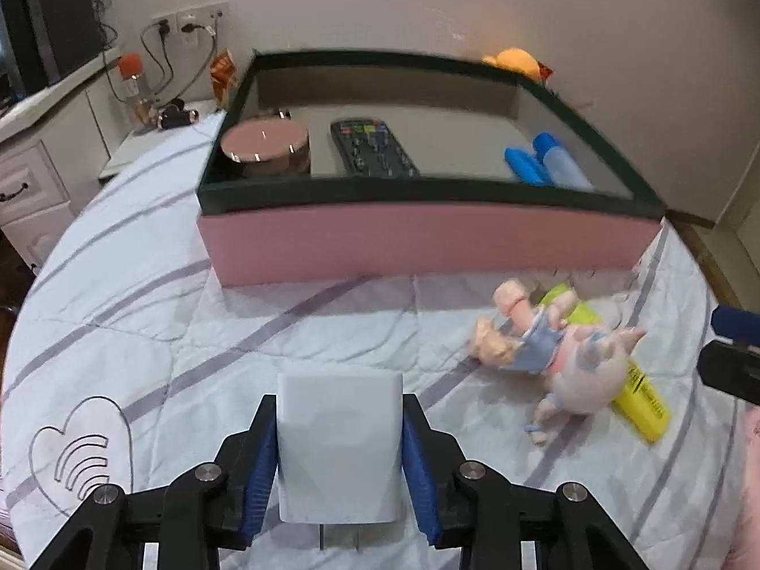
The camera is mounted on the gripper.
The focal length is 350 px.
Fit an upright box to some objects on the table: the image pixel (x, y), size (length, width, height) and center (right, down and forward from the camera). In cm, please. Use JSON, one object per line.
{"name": "pink pig toy", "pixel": [584, 368], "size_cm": [7.0, 5.3, 5.2], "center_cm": [7.5, 2.5, 13.1]}

